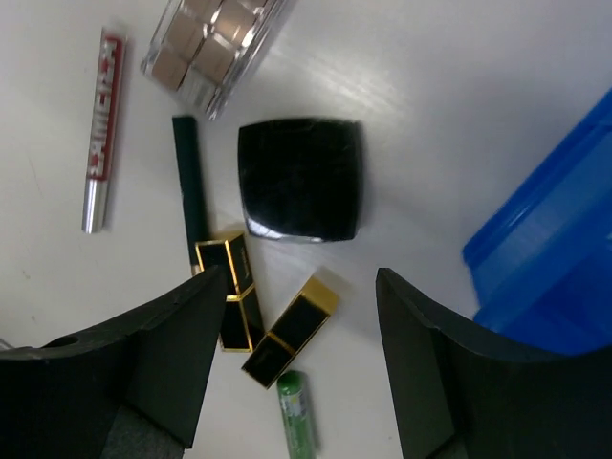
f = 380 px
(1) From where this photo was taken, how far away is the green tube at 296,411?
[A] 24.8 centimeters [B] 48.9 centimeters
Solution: [A] 24.8 centimeters
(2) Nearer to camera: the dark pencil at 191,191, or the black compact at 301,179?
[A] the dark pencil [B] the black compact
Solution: [B] the black compact
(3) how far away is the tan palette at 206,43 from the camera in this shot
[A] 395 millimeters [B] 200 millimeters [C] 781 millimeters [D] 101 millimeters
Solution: [B] 200 millimeters
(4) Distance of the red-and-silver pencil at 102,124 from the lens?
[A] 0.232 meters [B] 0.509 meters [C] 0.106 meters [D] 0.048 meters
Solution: [A] 0.232 meters
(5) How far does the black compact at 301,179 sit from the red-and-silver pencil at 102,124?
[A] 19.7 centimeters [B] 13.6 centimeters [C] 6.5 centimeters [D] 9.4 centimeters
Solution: [B] 13.6 centimeters
